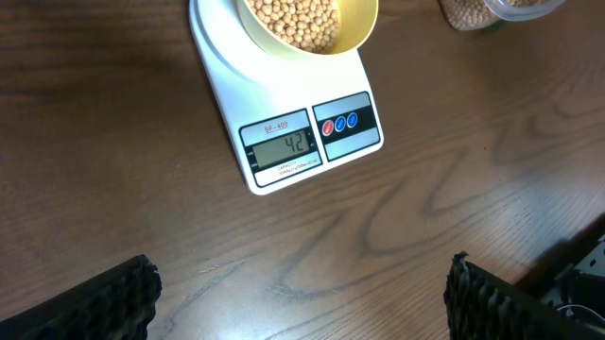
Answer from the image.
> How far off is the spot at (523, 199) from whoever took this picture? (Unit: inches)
It's 16.7 inches away.
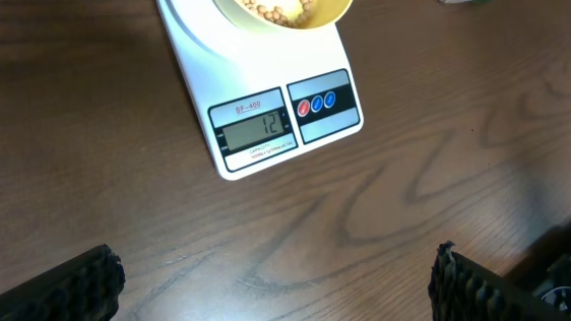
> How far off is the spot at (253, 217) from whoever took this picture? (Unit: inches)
It's 11.3 inches away.
